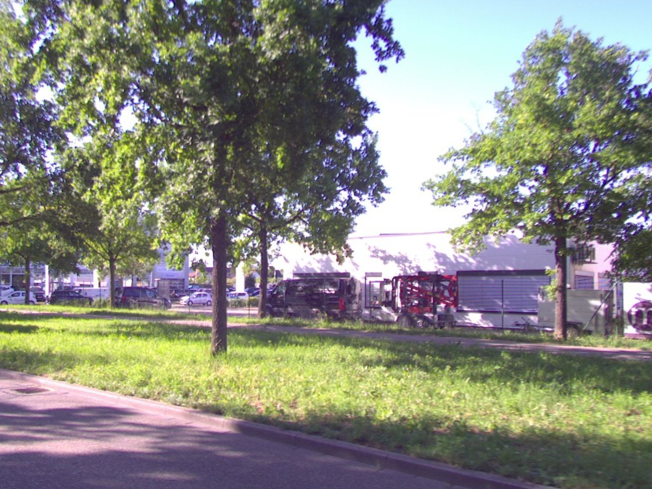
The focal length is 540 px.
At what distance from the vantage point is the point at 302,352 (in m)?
11.5

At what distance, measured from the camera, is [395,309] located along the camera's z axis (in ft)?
84.4

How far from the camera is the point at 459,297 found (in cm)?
2442

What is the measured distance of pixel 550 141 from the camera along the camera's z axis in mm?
15463

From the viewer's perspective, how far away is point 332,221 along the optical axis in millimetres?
23123

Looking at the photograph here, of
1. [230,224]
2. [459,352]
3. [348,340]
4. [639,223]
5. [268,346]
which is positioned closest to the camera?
[230,224]

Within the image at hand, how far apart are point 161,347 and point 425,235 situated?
61.7 feet

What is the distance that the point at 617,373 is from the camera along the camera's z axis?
908cm

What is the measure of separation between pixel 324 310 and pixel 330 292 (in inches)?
45.8

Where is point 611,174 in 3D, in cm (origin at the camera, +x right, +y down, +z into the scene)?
(857, -204, 1811)

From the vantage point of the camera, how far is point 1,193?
1673 centimetres

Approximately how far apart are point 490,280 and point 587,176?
1159 cm

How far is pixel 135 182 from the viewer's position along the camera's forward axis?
36.3 ft

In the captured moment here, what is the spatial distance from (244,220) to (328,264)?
2085cm

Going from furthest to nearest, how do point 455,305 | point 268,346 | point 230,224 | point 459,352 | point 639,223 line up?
point 455,305, point 639,223, point 268,346, point 459,352, point 230,224

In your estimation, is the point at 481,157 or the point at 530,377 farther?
the point at 481,157

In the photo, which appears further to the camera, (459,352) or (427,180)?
(427,180)

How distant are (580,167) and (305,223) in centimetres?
1221

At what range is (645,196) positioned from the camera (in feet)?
61.7

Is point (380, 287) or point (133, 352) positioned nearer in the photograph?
point (133, 352)

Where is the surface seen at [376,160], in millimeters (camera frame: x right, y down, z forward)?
(2120, -3505, 24229)

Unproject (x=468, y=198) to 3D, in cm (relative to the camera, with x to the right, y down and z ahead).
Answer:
(417, -133, 1704)

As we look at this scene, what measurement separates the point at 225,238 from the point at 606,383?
21.8ft
